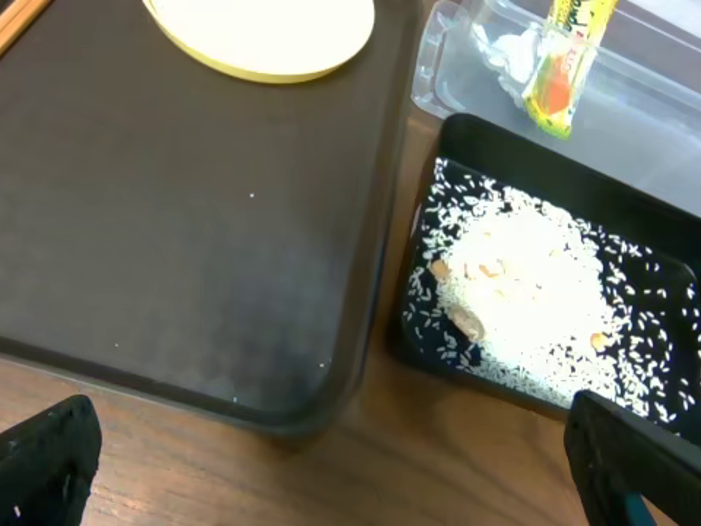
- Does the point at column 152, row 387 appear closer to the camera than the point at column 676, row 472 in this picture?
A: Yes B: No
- B
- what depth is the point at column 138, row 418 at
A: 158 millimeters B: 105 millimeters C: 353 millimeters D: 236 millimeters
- D
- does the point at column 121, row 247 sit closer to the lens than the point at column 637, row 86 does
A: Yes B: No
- A
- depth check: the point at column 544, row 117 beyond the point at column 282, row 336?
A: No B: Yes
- B
